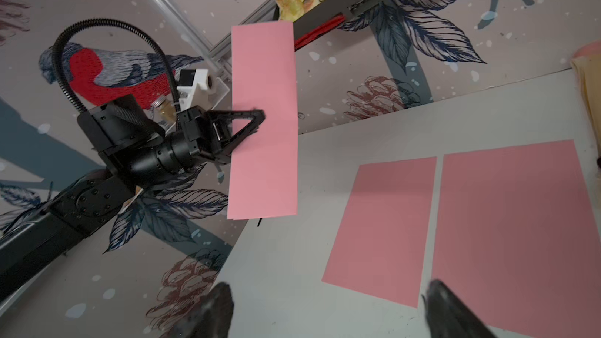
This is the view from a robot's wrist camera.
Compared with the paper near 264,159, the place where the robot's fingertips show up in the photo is lower.
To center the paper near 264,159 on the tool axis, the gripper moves 3.6 inches left and 3.3 inches down.
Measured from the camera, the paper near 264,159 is 14.0 inches away.
